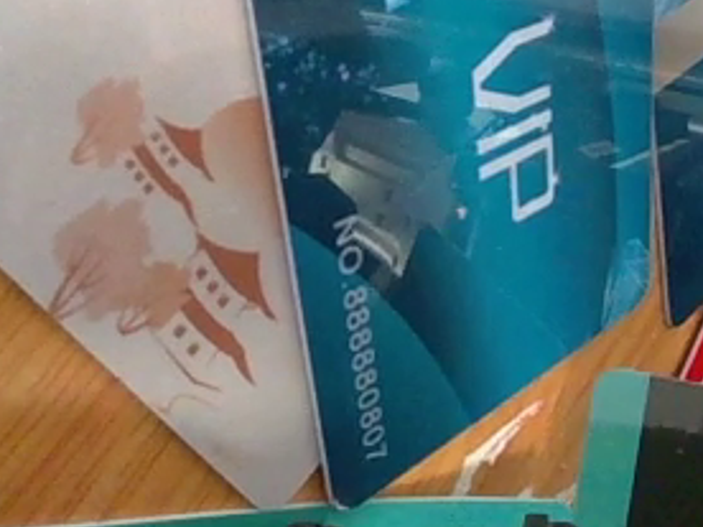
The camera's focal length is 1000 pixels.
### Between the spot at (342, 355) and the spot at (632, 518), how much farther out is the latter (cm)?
2.9 cm

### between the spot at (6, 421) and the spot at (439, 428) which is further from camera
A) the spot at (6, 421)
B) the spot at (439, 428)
B

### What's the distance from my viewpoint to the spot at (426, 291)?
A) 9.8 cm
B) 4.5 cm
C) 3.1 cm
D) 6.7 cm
A

